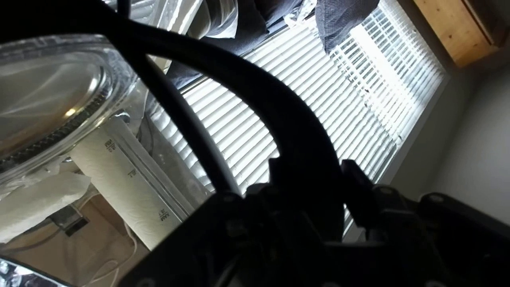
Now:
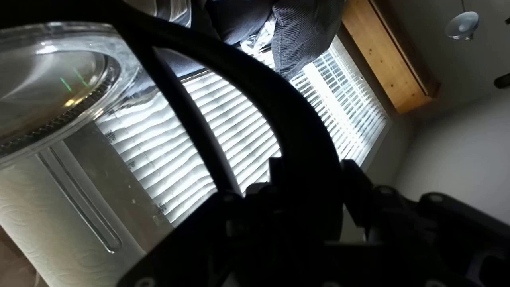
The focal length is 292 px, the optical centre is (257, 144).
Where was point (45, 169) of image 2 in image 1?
[160, 194]
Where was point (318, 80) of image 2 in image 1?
[365, 40]
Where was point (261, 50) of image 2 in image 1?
[305, 19]
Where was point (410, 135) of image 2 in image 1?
[470, 90]
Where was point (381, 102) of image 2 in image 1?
[437, 55]
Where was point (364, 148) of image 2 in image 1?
[416, 110]
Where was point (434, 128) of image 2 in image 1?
[500, 80]
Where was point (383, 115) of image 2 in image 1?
[439, 70]
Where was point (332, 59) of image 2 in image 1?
[381, 14]
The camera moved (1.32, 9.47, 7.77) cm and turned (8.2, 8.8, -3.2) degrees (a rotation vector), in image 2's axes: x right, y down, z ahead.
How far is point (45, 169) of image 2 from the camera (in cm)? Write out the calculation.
Match in image 1: (160, 194)
Lens distortion: small
With the camera's turn undone = (160, 194) rotated by (-8.2, -8.8, 3.2) degrees = (98, 236)
Disparity in y = 236 − 169 = 67 px
Pixels from centre = 236 − 144 = 92 px
Depth = (focal length × move down − pixels from centre × move ahead) / disparity = (292 × 9.47 − 92 × 7.77) / 67 = (2765.24 − 714.84) / 67 = 2050.4 / 67 = 30.6 cm
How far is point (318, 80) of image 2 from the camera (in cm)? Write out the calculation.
Match in image 1: (365, 40)
Lens distortion: small
With the camera's turn undone = (365, 40) rotated by (-8.2, -8.8, 3.2) degrees = (317, 93)
Disparity in y = 93 − 80 = 13 px
Pixels from centre = 93 − 144 = -51 px
Depth = (focal length × move down − pixels from centre × move ahead) / disparity = (292 × 9.47 − (-51) × 7.77) / 13 = (2765.24 − (-396.27)) / 13 = 3161.51 / 13 = 243.2 cm
